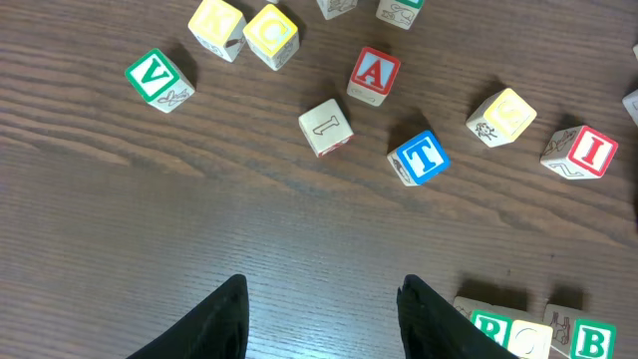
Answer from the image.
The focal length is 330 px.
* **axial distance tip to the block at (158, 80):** 16.6 cm.
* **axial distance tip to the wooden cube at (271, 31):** 18.5 cm.
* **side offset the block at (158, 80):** 11.6 cm to the left.
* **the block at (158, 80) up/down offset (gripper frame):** 3.5 cm up.
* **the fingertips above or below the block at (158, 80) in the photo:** Below.
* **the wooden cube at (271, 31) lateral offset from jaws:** 3.6 cm to the left.
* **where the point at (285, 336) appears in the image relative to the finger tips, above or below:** Below.
